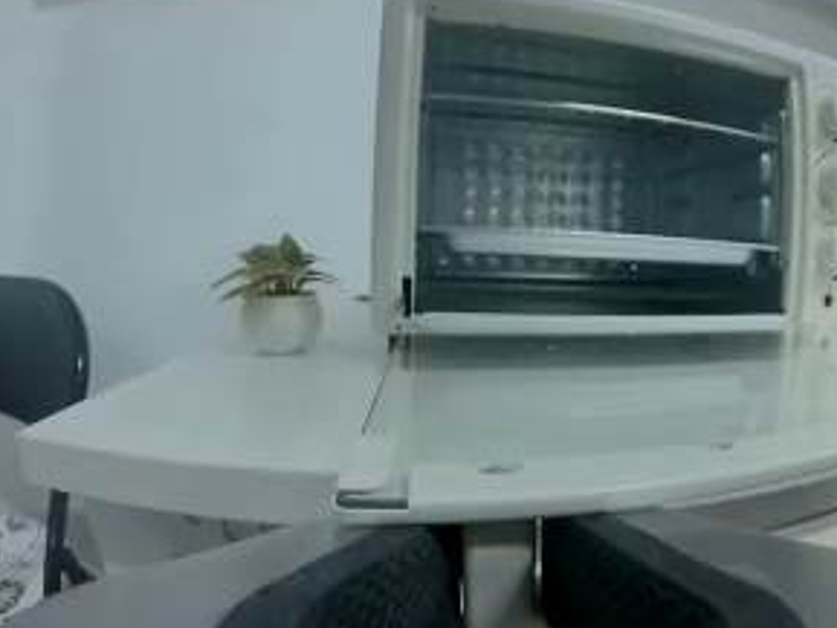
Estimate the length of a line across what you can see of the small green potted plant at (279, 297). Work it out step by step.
True size ≈ 6.5 cm
Endpoints: (242, 317), (324, 274)
Size in pixels = √((324 - 242)² + (317 - 274)²) = 93 px
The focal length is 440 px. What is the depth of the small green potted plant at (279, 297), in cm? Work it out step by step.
Distance from the camera = focal length × true size / size in pixels = 440 × 6.5 / 93 = 30.8 cm
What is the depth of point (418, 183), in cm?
29.2
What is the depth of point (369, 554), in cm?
7.5
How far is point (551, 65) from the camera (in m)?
0.341
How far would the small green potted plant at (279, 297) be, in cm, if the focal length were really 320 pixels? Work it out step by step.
Distance from the camera = focal length × true size / size in pixels = 320 × 6.5 / 93 = 22.4 cm
